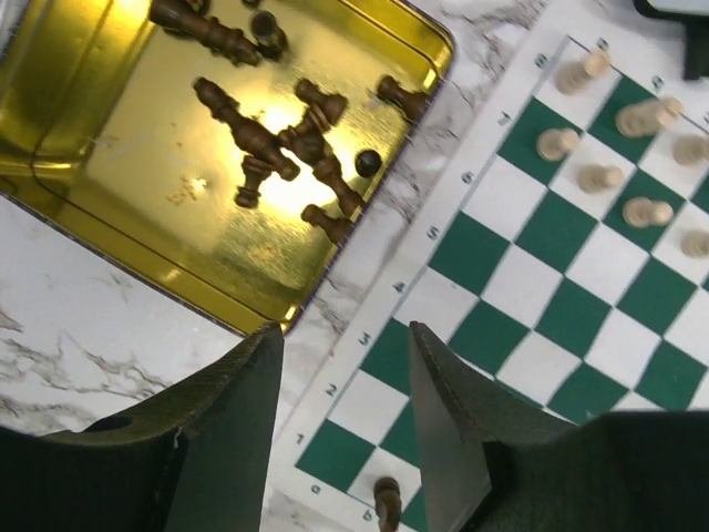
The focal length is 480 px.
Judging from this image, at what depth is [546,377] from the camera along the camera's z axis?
11.23 inches

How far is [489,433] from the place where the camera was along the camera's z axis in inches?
2.57

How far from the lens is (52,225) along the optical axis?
0.222m

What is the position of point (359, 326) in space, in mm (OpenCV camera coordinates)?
(3, 35, 282)

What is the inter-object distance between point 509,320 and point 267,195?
0.157 m

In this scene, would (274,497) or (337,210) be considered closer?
(337,210)

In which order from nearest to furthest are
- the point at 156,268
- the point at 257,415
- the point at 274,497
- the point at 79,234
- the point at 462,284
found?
the point at 257,415, the point at 79,234, the point at 156,268, the point at 462,284, the point at 274,497

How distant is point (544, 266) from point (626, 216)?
5.3cm

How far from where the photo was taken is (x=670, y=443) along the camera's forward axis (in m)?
0.033

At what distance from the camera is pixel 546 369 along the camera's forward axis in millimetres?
285

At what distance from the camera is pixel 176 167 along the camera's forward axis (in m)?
0.268

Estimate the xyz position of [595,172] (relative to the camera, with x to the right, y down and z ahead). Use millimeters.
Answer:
(132, -51, 258)

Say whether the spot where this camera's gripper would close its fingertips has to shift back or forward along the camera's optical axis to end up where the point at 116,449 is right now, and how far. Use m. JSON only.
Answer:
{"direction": "back", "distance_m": 0.100}

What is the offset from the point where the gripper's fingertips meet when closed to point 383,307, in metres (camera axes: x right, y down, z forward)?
(0.020, 0.004, 0.131)

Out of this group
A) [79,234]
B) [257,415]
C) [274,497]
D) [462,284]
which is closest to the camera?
[257,415]

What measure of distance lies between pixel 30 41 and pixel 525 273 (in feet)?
0.899

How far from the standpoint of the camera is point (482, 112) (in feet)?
0.870

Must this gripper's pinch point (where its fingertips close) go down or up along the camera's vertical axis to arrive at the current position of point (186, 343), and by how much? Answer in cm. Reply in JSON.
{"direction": "down", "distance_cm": 2.5}

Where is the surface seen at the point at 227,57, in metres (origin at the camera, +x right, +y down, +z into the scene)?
(-0.066, -0.108, 0.251)

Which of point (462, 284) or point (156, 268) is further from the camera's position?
point (462, 284)

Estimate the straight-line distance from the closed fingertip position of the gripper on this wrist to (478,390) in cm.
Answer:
6.5

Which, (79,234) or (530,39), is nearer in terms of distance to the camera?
(79,234)

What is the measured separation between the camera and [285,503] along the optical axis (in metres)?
0.298

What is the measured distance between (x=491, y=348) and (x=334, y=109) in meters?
0.163

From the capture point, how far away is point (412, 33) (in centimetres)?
25.5

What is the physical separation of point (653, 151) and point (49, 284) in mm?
355

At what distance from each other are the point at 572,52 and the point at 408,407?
22.3 cm
